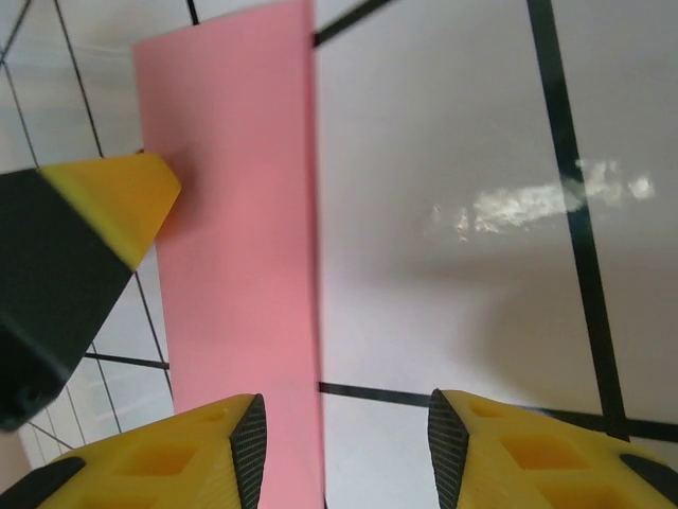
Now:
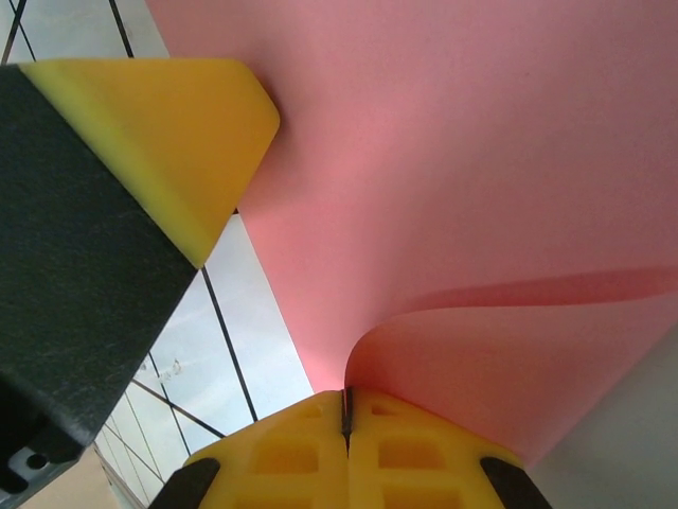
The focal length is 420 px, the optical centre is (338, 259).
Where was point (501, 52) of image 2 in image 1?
[300, 348]
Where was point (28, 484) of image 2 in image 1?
moved
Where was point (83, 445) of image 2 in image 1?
on the gripper
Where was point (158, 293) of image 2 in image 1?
moved
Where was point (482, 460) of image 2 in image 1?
on the gripper
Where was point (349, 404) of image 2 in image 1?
on the gripper
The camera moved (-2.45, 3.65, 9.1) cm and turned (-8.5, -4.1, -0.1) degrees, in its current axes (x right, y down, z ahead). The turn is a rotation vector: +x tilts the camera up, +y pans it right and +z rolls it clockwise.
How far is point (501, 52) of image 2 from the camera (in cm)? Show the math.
In image 1: (300, 348)
Lens distortion: small
Without the rotation = (300, 348) rotated by (8.5, 4.1, 0.1) degrees = (331, 284)
Shift in y = 284 - 52 = 232 px
Pixels from centre = 284 - 259 = 25 px
Depth = (focal length * move down - pixels from centre * move ahead) / shift = (420 * 3.65 - 25 * 9.1) / 232 = (1533 - 227.5) / 232 = 1305.5 / 232 = 5.6 cm
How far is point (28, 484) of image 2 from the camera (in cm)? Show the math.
In image 1: it moved, so can't triangulate
Depth by eye: about 7.1 cm
